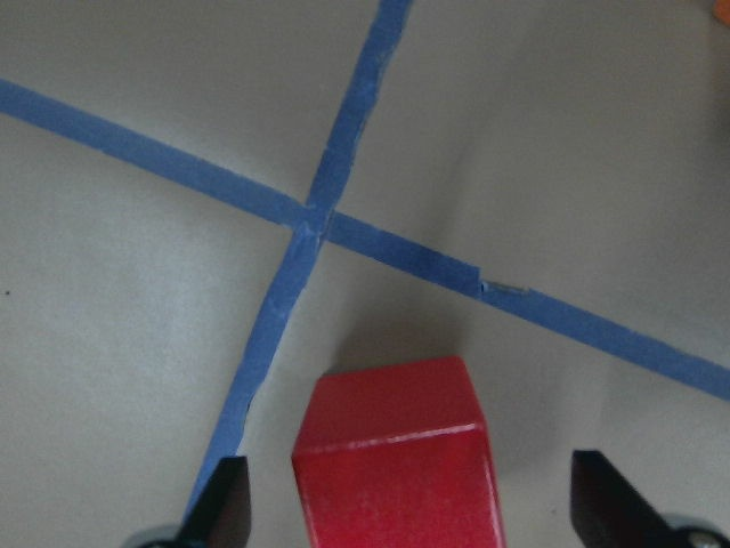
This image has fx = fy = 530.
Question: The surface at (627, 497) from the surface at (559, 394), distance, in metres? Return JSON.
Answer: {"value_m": 0.058}

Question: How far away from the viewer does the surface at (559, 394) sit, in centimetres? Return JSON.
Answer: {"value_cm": 17.4}

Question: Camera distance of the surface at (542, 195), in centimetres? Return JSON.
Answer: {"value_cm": 16.2}

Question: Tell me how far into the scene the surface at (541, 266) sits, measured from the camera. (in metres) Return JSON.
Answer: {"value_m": 0.166}

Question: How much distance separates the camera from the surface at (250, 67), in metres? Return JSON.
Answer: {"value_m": 0.158}

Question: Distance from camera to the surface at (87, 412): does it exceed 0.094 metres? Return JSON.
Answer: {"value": true}

